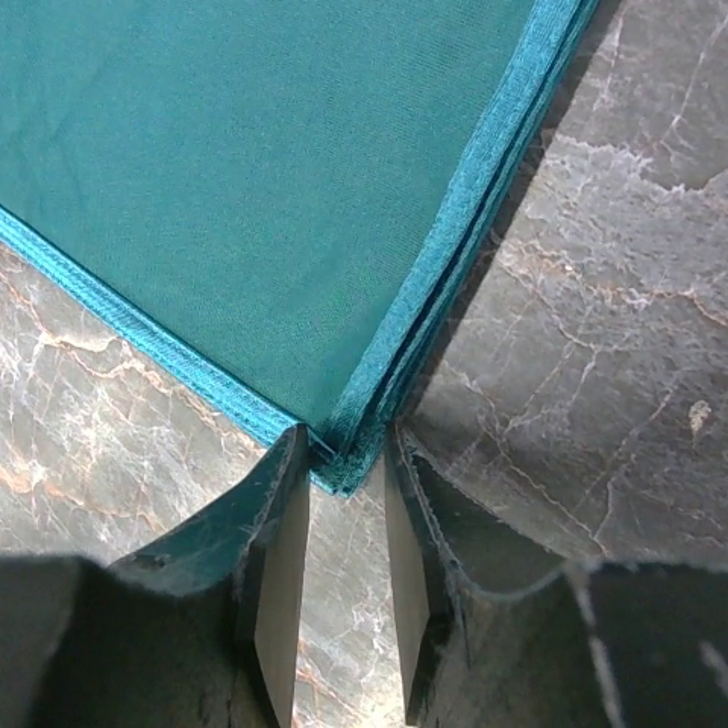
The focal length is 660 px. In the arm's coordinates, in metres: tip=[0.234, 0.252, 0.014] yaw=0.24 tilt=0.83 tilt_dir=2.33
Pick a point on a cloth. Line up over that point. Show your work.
Cloth: pixel (235, 158)
Spot straight below the gripper: (354, 436)
Gap right in the picture ≈ -0.035 m
Gap up in the picture ≈ 0.064 m
Picture right, in the arm's axes = (cos(yaw), sin(yaw)) = (cos(0.24), sin(0.24)) = (0.971, 0.238)
Picture up, in the arm's axes = (-sin(yaw), cos(yaw)) = (-0.238, 0.971)
Move = gap right · picture right + gap up · picture up = -0.035 · (0.971, 0.238) + 0.064 · (-0.238, 0.971) = (-0.049, 0.054) m
New position = tip + move = (0.234, 0.252) + (-0.049, 0.054) = (0.185, 0.306) m
Length of the move = √((-0.049)² + 0.054²) = 0.073 m
Lined up to begin with (within 0.02 m)? 0.073 ≥ 0.02, so no
